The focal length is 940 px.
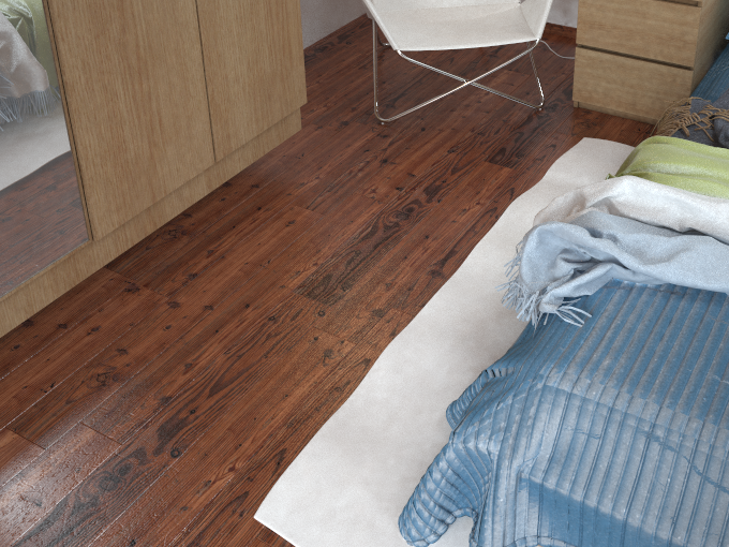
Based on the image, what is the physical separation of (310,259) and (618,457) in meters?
1.19

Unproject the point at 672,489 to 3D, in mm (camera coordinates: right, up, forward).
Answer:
(540, -371, 1718)

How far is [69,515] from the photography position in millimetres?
2075

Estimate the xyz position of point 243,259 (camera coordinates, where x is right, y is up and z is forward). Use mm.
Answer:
(-340, 45, 2735)

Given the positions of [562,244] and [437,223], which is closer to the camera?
[562,244]

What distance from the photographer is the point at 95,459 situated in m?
2.19

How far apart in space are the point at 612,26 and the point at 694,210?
1.20 metres

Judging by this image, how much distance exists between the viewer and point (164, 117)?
8.14ft

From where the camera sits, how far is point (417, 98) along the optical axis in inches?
138

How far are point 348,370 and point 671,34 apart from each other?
5.27 feet

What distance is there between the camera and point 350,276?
2648mm

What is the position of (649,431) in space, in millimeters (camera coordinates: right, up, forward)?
(518, -283, 1767)

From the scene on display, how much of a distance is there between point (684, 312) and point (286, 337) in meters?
0.99

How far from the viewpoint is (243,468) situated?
2142mm

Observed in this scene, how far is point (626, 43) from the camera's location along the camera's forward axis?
3.11 meters

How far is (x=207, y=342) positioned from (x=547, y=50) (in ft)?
6.80

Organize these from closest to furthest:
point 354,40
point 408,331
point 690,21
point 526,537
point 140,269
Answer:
point 526,537, point 408,331, point 140,269, point 690,21, point 354,40

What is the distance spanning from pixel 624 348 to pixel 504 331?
0.50 m

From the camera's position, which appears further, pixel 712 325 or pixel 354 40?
pixel 354 40

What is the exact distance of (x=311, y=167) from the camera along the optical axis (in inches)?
123

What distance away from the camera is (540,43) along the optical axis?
3870mm

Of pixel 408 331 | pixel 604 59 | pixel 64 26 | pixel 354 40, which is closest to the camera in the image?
pixel 64 26

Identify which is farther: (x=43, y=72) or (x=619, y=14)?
(x=619, y=14)
